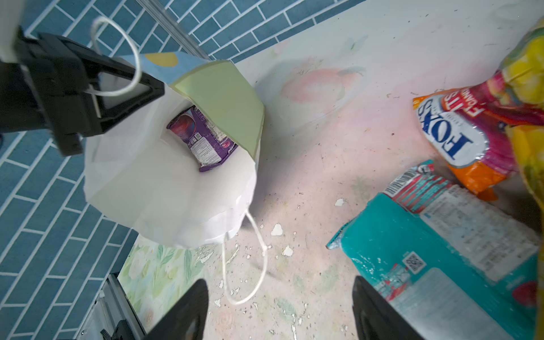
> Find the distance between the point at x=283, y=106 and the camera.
406 mm.
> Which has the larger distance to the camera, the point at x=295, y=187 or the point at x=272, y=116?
The point at x=272, y=116.
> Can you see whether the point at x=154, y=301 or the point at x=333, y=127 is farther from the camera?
The point at x=154, y=301.
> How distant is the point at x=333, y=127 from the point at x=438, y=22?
196 mm.
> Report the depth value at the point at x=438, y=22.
274 mm.
